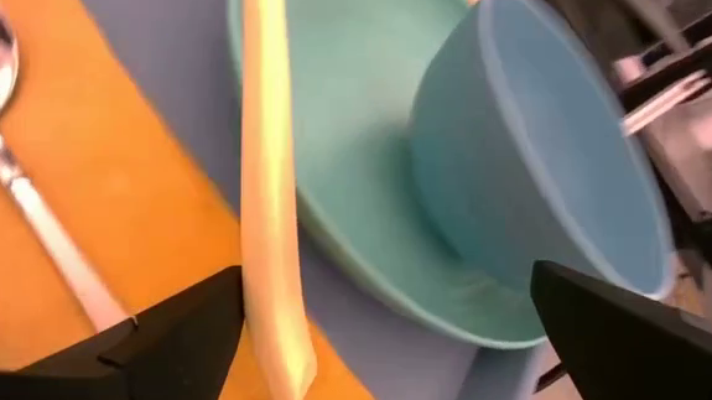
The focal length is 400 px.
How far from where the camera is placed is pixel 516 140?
0.131 metres

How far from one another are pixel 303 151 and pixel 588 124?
0.565 feet

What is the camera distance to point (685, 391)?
2.51 inches

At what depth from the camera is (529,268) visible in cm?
15.6

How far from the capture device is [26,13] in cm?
11.8

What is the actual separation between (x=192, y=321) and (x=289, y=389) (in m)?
0.034

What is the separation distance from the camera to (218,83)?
16.6 cm

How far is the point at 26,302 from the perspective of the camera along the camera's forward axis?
9.8 cm

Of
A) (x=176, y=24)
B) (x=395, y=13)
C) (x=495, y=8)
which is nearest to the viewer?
(x=176, y=24)

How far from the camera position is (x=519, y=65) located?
23.2 centimetres

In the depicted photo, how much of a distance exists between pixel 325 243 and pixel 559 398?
0.608ft

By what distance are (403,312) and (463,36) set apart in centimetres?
10.9

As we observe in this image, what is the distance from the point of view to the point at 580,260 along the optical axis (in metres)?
0.135

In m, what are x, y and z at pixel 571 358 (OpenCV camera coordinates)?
(0.049, 0.036, 0.091)

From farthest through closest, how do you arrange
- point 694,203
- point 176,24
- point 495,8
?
point 694,203 → point 495,8 → point 176,24

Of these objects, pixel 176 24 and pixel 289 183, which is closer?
pixel 289 183

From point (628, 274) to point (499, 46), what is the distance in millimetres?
132

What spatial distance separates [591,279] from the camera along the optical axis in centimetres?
9.2

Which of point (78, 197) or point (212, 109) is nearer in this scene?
point (78, 197)

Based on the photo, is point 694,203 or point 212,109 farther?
point 694,203

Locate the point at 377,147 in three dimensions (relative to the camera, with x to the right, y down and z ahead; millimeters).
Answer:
(11, -27, 213)

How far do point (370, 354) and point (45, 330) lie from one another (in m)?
0.109

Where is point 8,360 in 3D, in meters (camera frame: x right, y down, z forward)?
(-0.083, 0.038, 0.092)
